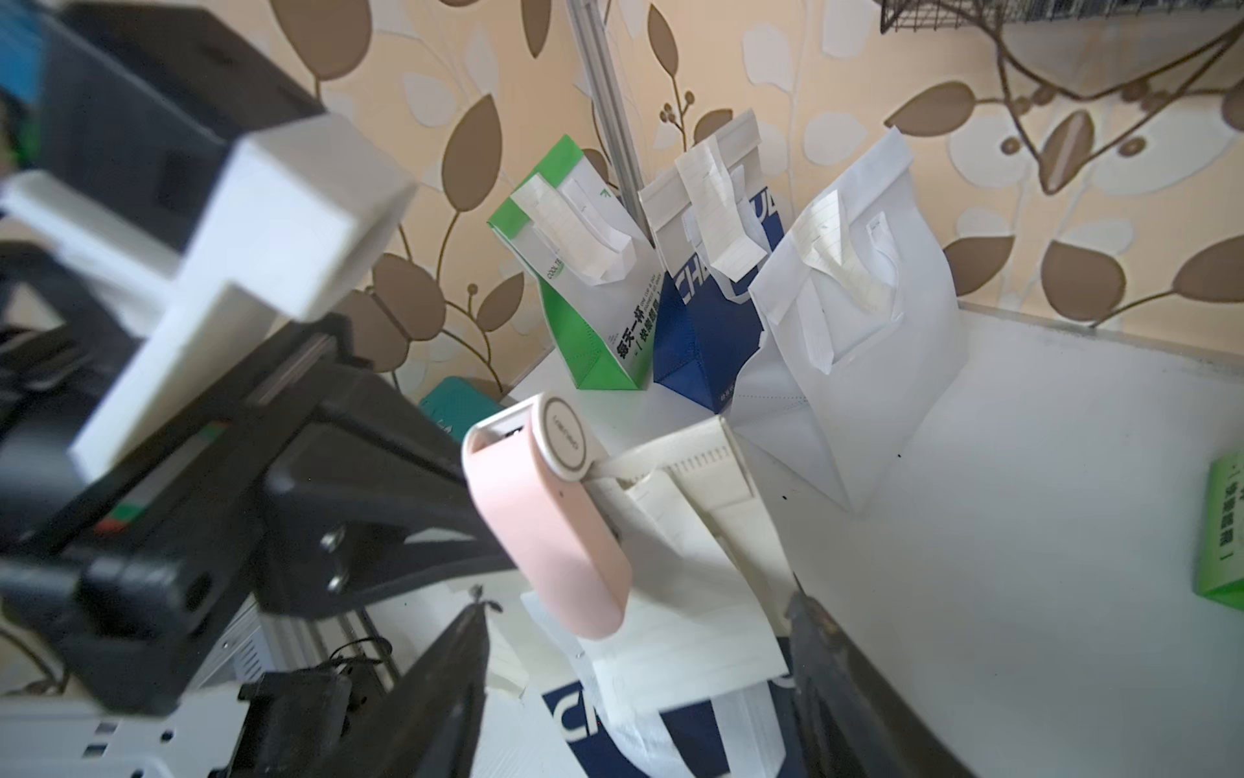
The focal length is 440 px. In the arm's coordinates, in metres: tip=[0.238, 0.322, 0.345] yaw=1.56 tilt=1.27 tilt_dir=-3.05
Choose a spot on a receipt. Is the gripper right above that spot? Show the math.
Receipt: pixel (679, 531)
Going straight down, the gripper lands at: (705, 712)
Offset right in the image ≈ 0.007 m (as if seen from straight overhead; perspective puts the point's pixel left of the landing spot)
Offset up in the image ≈ 0.032 m
Image right, in the arm's axes = (cos(yaw), sin(yaw)) = (cos(1.56), sin(1.56)) = (0.011, 1.000)
Image up, in the arm's axes = (-sin(yaw), cos(yaw)) = (-1.000, 0.011)
Move = offset right × image right + offset up × image up = 0.007 × (0.011, 1.000) + 0.032 × (-1.000, 0.011) = (-0.032, 0.007) m
Goal = tip + move = (0.238, 0.322) + (-0.032, 0.007) = (0.206, 0.329) m
Length of the move = √((-0.032)² + 0.007²) = 0.033 m
Lined up (within 0.02 m)? 0.033 ≥ 0.02, so no
